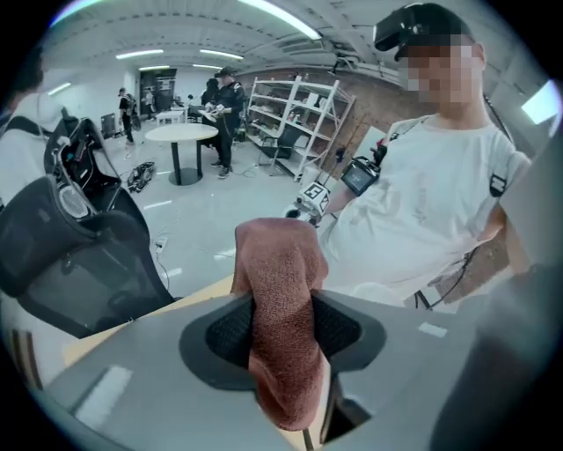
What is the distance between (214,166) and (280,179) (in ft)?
4.245

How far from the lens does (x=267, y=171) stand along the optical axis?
102.46 inches

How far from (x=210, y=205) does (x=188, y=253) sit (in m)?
0.713

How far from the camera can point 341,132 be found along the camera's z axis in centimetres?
208.0

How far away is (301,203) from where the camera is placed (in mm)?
433

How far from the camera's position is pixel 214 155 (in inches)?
98.12

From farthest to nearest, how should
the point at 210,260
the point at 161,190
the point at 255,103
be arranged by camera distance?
1. the point at 255,103
2. the point at 161,190
3. the point at 210,260

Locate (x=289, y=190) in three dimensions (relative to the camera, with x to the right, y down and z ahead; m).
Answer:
(0.165, -0.644, 2.357)

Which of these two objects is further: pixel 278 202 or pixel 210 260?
pixel 278 202

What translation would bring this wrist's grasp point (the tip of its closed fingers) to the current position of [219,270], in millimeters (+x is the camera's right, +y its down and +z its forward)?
(-583, 368, 1037)

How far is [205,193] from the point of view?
1.724 meters

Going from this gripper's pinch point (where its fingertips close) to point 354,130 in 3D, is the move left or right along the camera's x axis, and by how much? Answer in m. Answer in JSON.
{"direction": "right", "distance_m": 1.301}

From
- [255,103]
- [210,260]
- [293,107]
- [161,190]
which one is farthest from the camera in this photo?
[255,103]

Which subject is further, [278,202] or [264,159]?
[264,159]

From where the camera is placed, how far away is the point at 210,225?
142.5 centimetres

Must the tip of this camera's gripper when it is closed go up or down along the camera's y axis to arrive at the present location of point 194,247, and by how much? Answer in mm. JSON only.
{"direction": "down", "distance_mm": 170}

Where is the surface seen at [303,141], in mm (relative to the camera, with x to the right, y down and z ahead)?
(429, -1634, 2284)

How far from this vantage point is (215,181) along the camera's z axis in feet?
6.406

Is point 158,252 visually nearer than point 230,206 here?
Yes

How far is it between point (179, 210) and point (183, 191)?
0.391 m

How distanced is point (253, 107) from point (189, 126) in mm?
2885

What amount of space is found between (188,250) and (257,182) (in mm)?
1548

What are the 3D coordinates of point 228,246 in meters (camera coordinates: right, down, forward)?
(-0.554, 0.213, 1.337)

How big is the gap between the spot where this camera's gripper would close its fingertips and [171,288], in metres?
1.315

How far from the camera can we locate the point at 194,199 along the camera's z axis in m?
1.596

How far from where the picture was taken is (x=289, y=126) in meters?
2.329

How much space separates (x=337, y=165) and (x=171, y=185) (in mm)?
2892
